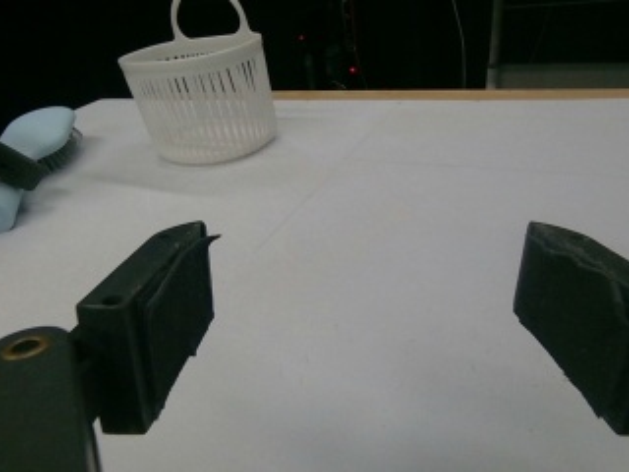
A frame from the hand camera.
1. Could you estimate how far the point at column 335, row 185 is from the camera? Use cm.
32.5 centimeters
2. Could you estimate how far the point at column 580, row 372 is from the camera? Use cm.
7.9 centimeters
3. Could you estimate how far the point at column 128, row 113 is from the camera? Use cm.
60.1 centimeters
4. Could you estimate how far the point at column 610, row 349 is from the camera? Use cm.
7.1 centimeters
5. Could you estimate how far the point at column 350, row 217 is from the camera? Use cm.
28.4 centimeters
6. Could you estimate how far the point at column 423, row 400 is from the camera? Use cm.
16.5 centimeters
